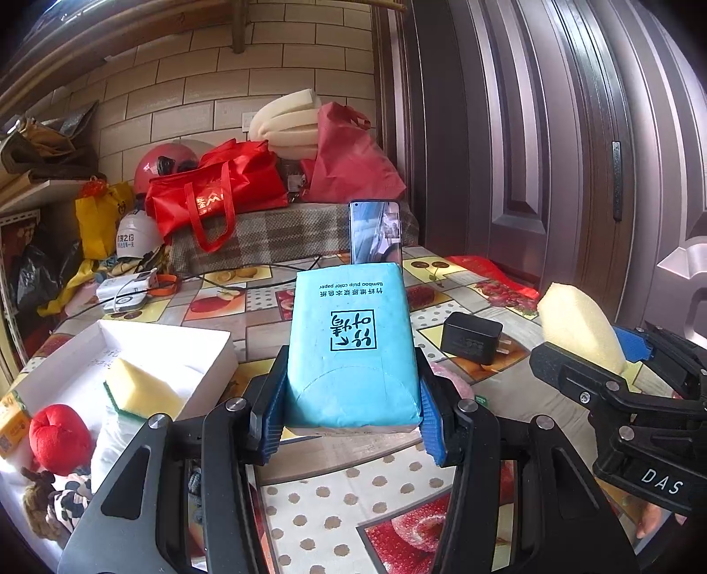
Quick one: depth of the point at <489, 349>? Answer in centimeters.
25.7

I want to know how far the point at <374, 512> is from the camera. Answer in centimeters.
12.6

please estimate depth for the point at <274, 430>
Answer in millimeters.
75

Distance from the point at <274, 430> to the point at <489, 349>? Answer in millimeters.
251

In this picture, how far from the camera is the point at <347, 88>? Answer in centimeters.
92.5

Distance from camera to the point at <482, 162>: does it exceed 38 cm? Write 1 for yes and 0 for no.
1

